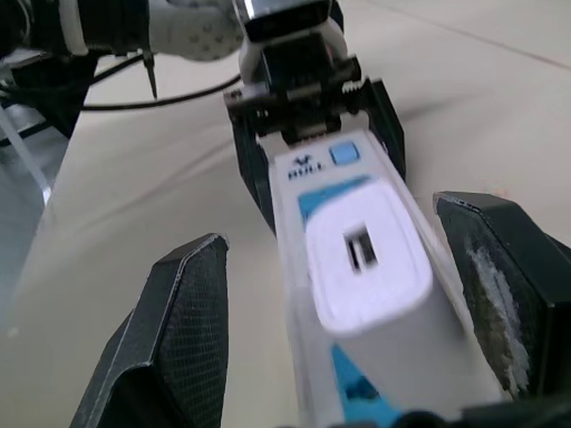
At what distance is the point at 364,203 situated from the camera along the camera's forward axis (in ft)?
0.35

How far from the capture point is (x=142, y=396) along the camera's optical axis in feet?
0.20

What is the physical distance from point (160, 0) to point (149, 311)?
9.69 inches

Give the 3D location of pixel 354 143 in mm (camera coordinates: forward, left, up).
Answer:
(216, -34, 35)

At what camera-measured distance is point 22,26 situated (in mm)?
246

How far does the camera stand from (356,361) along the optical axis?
0.09m

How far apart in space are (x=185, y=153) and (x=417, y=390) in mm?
286

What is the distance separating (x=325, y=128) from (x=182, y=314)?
0.644ft

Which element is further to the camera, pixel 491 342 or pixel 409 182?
pixel 409 182

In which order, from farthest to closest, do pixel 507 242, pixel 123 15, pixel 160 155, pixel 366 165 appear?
pixel 160 155 > pixel 123 15 > pixel 366 165 > pixel 507 242

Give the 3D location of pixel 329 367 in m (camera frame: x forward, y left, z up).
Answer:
(0.118, -0.012, -0.041)

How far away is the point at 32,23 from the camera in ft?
0.83

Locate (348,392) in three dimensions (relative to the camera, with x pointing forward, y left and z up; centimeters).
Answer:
(11.1, -1.6, -4.5)

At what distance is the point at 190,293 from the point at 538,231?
0.06 meters

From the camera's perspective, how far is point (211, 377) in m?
0.08

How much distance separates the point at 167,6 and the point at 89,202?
143 millimetres

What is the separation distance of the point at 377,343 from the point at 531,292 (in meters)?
0.03

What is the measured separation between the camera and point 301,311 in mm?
139

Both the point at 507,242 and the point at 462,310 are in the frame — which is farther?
the point at 462,310

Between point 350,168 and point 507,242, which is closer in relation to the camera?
point 507,242

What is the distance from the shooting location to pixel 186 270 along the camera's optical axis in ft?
0.26

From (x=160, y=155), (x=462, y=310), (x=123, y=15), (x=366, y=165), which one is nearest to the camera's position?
(x=462, y=310)

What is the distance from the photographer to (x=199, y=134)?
1.203 ft
